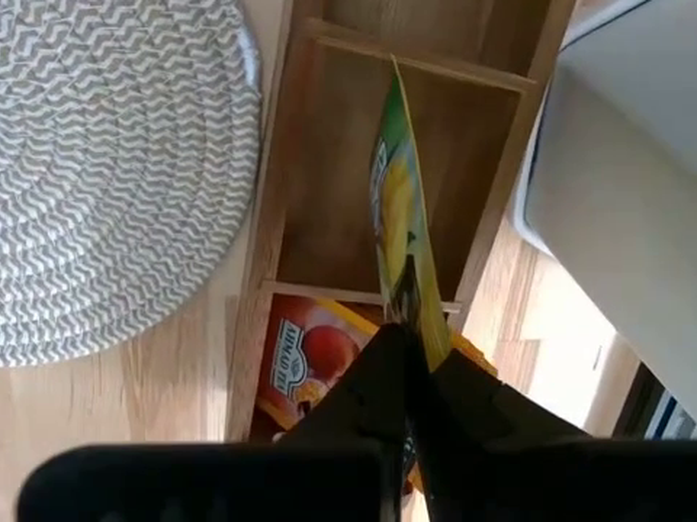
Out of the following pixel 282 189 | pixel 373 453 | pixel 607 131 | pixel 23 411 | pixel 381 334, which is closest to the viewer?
pixel 373 453

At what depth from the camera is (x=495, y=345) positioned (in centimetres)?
23.8

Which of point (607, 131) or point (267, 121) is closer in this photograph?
point (607, 131)

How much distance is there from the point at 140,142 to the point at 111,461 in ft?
0.503

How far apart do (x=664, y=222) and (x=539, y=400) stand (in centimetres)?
18.6

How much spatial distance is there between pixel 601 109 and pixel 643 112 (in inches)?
0.70

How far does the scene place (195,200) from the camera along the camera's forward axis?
177 mm

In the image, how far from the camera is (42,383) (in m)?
0.203

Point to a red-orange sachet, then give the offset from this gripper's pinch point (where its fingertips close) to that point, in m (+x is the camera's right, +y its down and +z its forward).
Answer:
[307,361], offset (-0.030, 0.018, 0.062)

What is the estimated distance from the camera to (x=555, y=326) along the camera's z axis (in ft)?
0.788

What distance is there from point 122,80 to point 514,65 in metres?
0.128

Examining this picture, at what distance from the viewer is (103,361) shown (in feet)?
0.670

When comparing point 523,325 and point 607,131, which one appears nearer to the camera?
point 607,131

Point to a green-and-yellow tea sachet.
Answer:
(400, 238)

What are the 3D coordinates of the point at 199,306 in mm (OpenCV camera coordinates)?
(-62, 19, 200)

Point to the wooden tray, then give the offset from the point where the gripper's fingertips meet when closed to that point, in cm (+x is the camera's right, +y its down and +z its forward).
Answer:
(475, 131), offset (2.9, -6.4, 5.3)

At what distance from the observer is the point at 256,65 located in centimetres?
16.2

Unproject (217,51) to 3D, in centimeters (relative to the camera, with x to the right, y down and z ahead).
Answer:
(-4.4, -7.0, 15.8)

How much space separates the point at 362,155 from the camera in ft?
0.552

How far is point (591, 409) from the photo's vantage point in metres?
0.271
